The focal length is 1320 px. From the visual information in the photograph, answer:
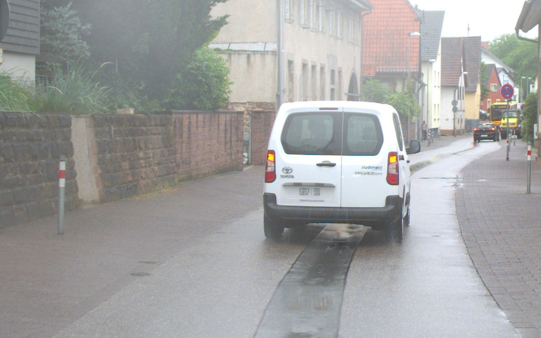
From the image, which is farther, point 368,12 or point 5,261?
point 368,12

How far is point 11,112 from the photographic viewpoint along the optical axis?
1721 centimetres

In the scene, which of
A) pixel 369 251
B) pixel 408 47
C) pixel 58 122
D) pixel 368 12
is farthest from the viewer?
pixel 408 47

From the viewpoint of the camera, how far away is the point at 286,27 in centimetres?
4556

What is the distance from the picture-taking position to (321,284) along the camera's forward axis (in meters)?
16.1

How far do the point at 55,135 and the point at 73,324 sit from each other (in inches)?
357

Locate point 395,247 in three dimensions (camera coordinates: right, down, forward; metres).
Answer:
(1.55, 0.96, 16.30)

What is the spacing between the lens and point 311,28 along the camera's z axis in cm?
4971

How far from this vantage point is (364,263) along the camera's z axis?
16.0 metres

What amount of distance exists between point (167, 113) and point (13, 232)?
1082 centimetres

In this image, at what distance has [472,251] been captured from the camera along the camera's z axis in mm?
15859

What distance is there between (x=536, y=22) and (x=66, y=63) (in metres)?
26.7

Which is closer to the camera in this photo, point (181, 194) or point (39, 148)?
point (39, 148)

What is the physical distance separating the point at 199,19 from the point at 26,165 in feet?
27.8

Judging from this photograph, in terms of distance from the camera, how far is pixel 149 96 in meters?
25.5

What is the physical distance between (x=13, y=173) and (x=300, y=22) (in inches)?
1256

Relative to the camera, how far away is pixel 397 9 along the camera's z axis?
7870cm

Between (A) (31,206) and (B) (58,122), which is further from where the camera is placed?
(B) (58,122)

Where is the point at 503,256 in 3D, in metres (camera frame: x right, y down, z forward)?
(2.70, 1.01, 15.25)

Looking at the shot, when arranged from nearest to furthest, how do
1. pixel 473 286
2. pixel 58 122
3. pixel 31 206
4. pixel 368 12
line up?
pixel 473 286
pixel 31 206
pixel 58 122
pixel 368 12

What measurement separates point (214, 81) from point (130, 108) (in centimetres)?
619

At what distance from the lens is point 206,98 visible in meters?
30.7

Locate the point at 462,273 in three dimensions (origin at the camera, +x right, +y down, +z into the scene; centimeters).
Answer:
(199, 107, 1364)
